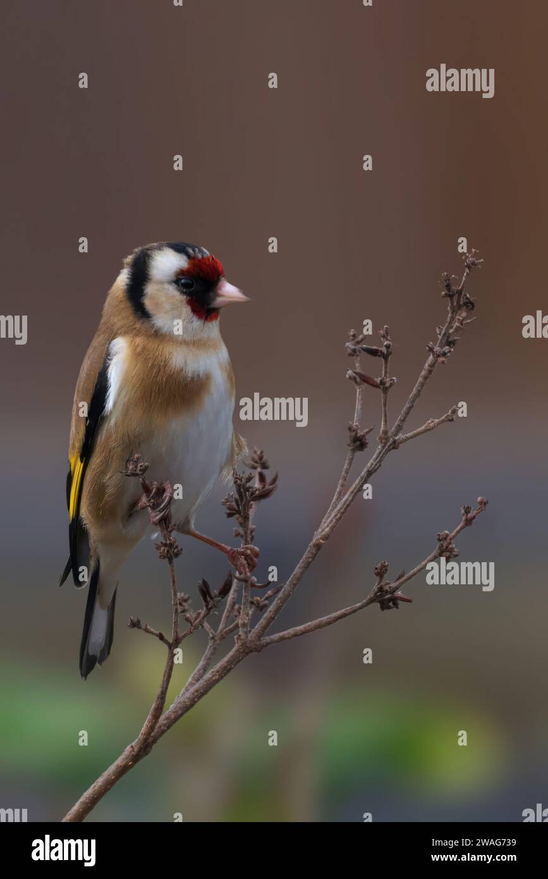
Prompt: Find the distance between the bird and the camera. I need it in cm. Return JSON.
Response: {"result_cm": 42.0}

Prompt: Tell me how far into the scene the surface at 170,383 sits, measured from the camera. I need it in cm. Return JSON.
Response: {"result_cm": 42.1}

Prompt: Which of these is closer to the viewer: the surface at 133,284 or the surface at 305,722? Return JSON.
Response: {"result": "surface at 133,284"}

